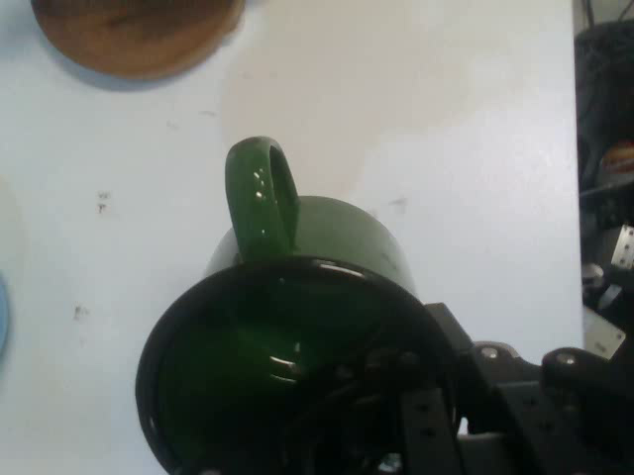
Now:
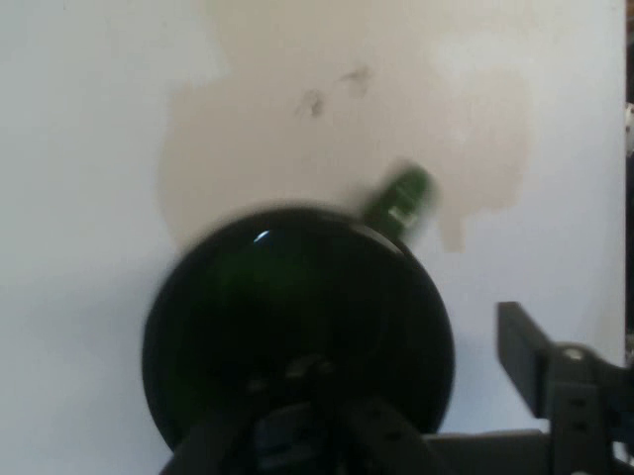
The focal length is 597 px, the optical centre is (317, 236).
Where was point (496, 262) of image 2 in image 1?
[493, 326]
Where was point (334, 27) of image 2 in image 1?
[388, 167]
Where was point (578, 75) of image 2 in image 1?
[548, 205]
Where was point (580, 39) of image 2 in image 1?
[549, 181]
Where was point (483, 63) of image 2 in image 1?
[484, 194]
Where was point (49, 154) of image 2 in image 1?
[202, 237]
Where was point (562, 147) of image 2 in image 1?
[538, 251]
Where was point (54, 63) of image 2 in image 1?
[212, 182]
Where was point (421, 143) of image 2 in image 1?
[442, 243]
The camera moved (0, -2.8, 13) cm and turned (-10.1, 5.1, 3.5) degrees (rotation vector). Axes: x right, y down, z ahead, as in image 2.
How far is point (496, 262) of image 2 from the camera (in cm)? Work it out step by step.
Match in image 1: (493, 326)
Lens distortion: small
Corrected for the turn = (493, 326) rotated by (10.1, -5.1, -3.5) degrees = (437, 210)
Shift in x = 437 - 496 = -59 px
Pixels from centre = 437 - 317 = 120 px
Depth = (focal length * move right - pixels from centre * move ahead) / shift = (597 * 0 - 120 * 13) / (-59) = (0 - 1560) / (-59) = -1560 / (-59) = 26.4 cm
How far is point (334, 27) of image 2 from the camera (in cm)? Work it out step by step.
Match in image 1: (388, 167)
Lens distortion: small
Corrected for the turn = (388, 167) rotated by (10.1, -5.1, -3.5) degrees = (328, 55)
Shift in y = 55 - 27 = 28 px
Pixels from centre = 55 - 236 = -181 px
Depth = (focal length * move down - pixels from centre * move ahead) / shift = (597 * (-2.8) - (-181) * 13) / 28 = (-1671.6 - (-2353)) / 28 = 681.4 / 28 = 24.3 cm
